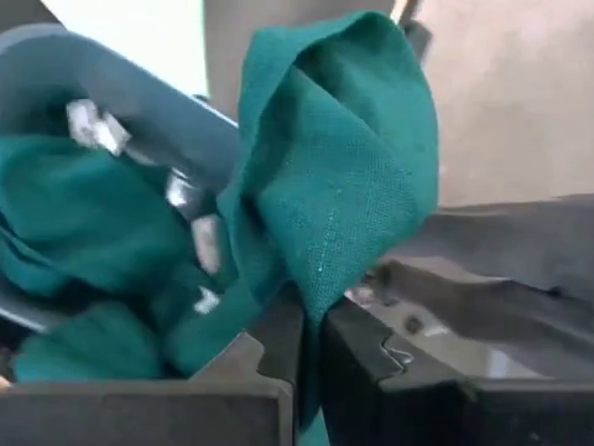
quick q: the dark green towel at pixel [333, 211] under 4 cm from the cam? Reply YES or NO.

NO

I'm trying to tell which is farther from the camera, pixel [282, 337] or pixel [378, 214].

Depth comparison of pixel [282, 337] and pixel [378, 214]: the farther is pixel [378, 214].

So how far away from us is pixel [157, 211] in this picture?

Pixel [157, 211] lies at roughly 30.6 cm from the camera.

Looking at this photo, what's the depth of pixel [338, 126]?

Relative to the camera, pixel [338, 126] sits at a depth of 10.2 cm.

